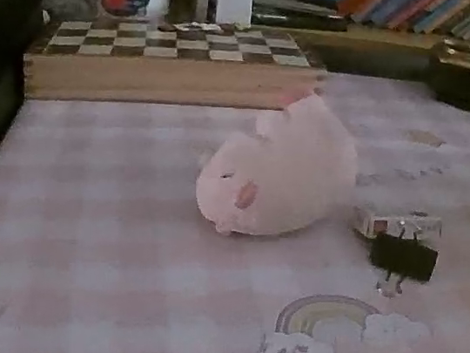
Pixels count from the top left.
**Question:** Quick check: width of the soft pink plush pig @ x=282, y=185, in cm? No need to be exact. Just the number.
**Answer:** 8

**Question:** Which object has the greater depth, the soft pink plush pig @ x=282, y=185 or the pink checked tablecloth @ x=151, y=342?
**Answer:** soft pink plush pig

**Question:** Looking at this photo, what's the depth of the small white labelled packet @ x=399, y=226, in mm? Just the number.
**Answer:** 440

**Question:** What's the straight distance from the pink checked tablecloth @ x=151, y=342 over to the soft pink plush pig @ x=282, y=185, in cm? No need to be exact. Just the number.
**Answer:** 13

